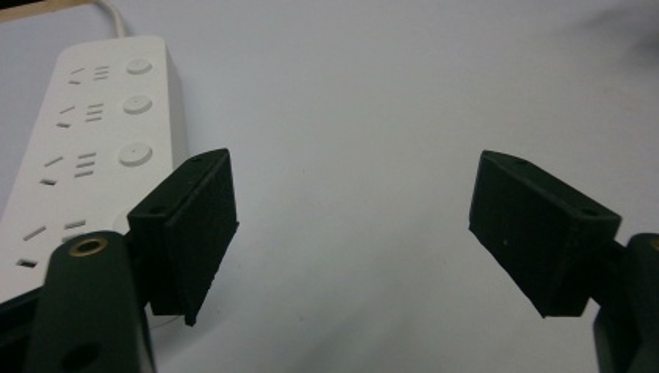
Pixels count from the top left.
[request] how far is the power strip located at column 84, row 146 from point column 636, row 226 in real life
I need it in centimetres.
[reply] 28.1 centimetres.
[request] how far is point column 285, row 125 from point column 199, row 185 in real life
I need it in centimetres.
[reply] 14.7 centimetres.
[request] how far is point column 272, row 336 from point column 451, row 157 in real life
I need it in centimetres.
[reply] 14.4 centimetres.
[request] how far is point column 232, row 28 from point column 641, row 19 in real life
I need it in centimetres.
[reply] 41.9 centimetres.
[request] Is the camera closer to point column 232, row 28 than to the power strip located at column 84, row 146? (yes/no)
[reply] No.
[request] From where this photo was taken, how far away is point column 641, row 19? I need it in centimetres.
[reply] 34.9 centimetres.
